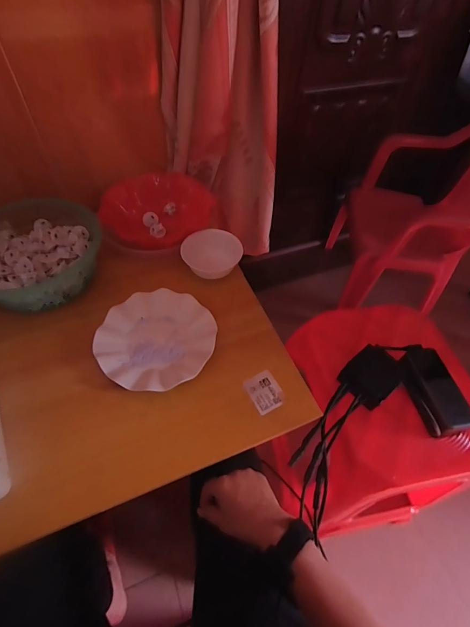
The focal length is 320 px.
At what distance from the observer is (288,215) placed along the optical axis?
1238 millimetres

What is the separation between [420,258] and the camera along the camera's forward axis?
105.7 centimetres

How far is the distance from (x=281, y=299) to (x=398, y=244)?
18.61 inches

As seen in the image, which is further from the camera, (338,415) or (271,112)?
(271,112)

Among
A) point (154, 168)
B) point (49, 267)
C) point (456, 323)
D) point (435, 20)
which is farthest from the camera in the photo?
point (456, 323)

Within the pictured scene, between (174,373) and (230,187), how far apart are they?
0.509m

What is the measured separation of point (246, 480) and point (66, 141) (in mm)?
713

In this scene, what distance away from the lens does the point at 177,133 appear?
65.1 cm

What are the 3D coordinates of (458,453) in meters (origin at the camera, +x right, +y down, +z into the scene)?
(0.344, 0.215, 0.511)

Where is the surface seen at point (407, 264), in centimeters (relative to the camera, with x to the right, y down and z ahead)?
(57.5, -16.6, 108.2)

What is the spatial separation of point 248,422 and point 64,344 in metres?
0.309

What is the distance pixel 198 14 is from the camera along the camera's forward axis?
0.478m

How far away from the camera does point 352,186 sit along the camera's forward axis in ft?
4.082

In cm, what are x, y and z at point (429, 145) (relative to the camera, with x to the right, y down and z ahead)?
(65.5, -56.9, 108.2)

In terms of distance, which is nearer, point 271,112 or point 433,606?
point 271,112

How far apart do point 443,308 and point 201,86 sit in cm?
141.3

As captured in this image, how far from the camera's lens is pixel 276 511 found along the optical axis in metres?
0.396

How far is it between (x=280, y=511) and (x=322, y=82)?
3.408ft

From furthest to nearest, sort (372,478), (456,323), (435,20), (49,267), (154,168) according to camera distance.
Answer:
(456,323) > (435,20) > (154,168) > (49,267) > (372,478)

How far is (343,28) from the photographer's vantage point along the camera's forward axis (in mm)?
799

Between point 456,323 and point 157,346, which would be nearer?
point 157,346

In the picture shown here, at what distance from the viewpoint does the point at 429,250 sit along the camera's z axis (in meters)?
1.035

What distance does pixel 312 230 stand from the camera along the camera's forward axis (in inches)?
52.99
